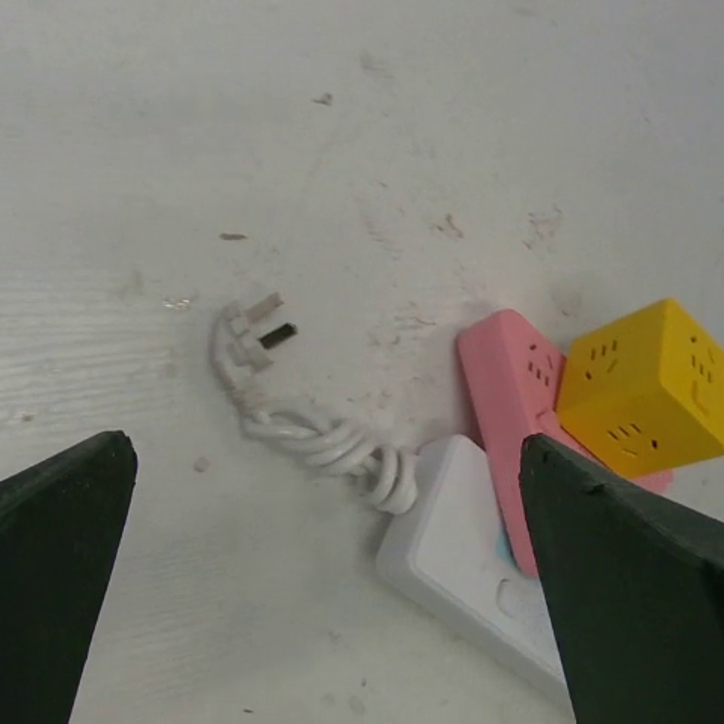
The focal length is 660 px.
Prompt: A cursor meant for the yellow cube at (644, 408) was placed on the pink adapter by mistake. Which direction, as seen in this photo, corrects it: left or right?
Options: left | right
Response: right

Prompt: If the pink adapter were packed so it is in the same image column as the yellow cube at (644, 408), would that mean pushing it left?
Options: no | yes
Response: no

